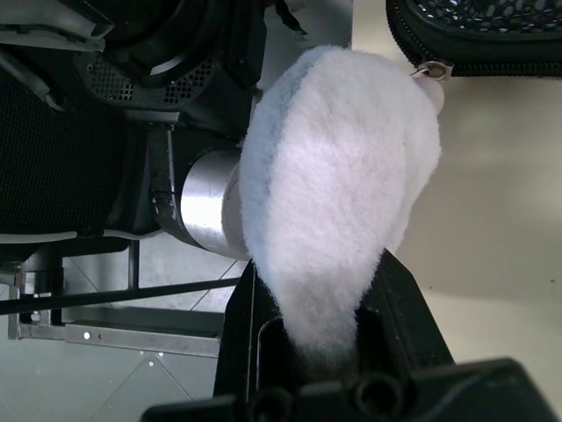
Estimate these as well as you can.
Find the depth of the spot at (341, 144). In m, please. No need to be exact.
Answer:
Estimated at 0.06 m.
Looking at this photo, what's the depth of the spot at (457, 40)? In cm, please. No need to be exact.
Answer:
That's 13 cm.
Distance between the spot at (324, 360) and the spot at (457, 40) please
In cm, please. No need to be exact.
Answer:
It's about 13 cm.
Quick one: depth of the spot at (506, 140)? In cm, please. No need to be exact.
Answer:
The camera is 14 cm from the spot at (506, 140).
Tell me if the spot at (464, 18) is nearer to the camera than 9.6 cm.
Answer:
Nope.
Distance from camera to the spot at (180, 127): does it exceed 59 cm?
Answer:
Nope.
